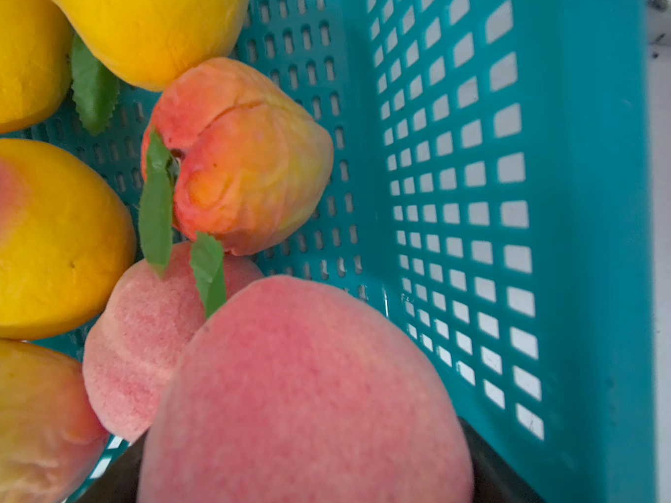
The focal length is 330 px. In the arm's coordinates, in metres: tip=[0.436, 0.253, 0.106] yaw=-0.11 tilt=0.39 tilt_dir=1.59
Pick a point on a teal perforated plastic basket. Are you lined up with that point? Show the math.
Teal perforated plastic basket: pixel (439, 20)
Going straight down, the gripper lands at: (318, 341)
Offset right in the picture ≈ 0.038 m
Offset up in the picture ≈ 0.118 m
Picture right, in the arm's axes = (cos(yaw), sin(yaw)) = (cos(-0.11), sin(-0.11)) = (0.994, -0.110)
Picture up, in the arm's axes = (-sin(yaw), cos(yaw)) = (0.110, 0.994)
Move = offset right × picture right + offset up × picture up = 0.038 × (0.994, -0.110) + 0.118 × (0.110, 0.994) = (0.051, 0.113) m
Goal = tip + move = (0.436, 0.253) + (0.051, 0.113) = (0.487, 0.366) m
Length of the move = √(0.051² + 0.113²) = 0.124 m
Lined up (within 0.02 m)? 0.124 ≥ 0.02, so no
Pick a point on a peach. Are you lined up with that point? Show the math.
Peach: pixel (304, 443)
Going straight down, the gripper lands at: (318, 341)
Offset right in the picture ≈ 0.000 m
Offset up in the picture ≈ 0.020 m, after correcting for the viewing angle (in raw pixels, the point is below the landing spot)
Picture right, in the arm's axes = (cos(yaw), sin(yaw)) = (cos(-0.11), sin(-0.11)) = (0.994, -0.110)
Picture up, in the arm's axes = (-sin(yaw), cos(yaw)) = (0.110, 0.994)
Move = offset right × picture right + offset up × picture up = 0.000 × (0.994, -0.110) + 0.020 × (0.110, 0.994) = (0.002, 0.020) m
Goal = tip + move = (0.436, 0.253) + (0.002, 0.020) = (0.438, 0.273) m
Length of the move = √(0.002² + 0.020²) = 0.02010 m
Lined up (within 0.02 m)? 0.02010 ≥ 0.02, so no
